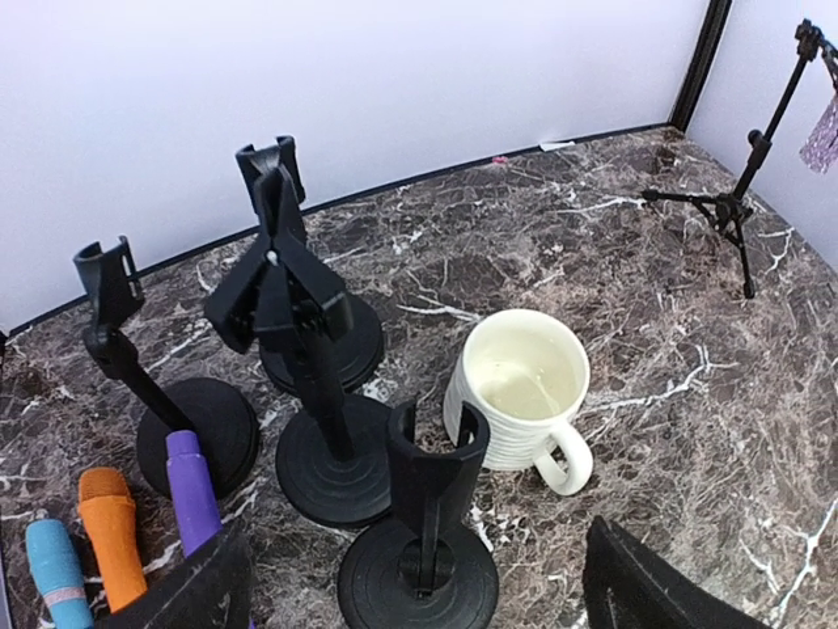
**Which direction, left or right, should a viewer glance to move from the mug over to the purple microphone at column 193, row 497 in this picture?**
left

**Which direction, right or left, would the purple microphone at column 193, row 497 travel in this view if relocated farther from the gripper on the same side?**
left

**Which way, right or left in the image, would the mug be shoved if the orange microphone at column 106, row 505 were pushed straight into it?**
right

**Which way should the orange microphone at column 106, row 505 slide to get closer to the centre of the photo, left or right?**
right

